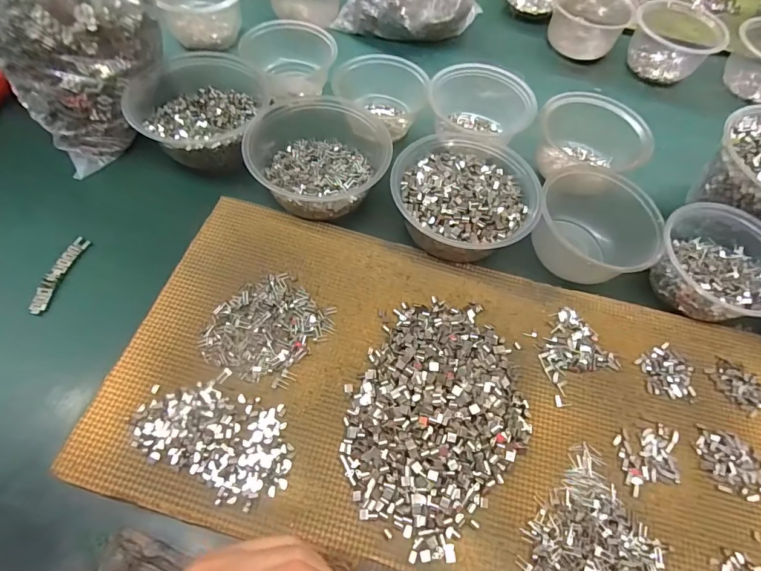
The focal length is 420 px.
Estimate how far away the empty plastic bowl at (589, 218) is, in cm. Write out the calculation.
Opposite edges: (531, 231), (663, 231)
Actual size ≈ 12.7 cm
Size in the image = 663 − 531 = 132 px
Depth = focal length × actual size / size in the image = 420 × 12.7 / 132 = 40.4 cm
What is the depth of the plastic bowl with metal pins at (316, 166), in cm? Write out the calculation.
Opposite edges: (241, 152), (393, 152)
Actual size ≈ 15.2 cm
Size in the image = 393 − 241 = 152 px
Depth = focal length × actual size / size in the image = 420 × 15.2 / 152 = 42.0 cm
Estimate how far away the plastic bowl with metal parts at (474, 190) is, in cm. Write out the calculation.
Opposite edges: (390, 192), (541, 192)
Actual size ≈ 14.7 cm
Size in the image = 541 − 390 = 151 px
Depth = focal length × actual size / size in the image = 420 × 14.7 / 151 = 40.9 cm
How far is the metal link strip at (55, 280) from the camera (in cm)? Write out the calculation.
Opposite edges: (83, 237), (31, 313)
Actual size ≈ 8.1 cm
Size in the image = √((83 − 31)² + (313 − 237)²) = 92 px
Depth = focal length × actual size / size in the image = 420 × 8.1 / 92 = 37.0 cm
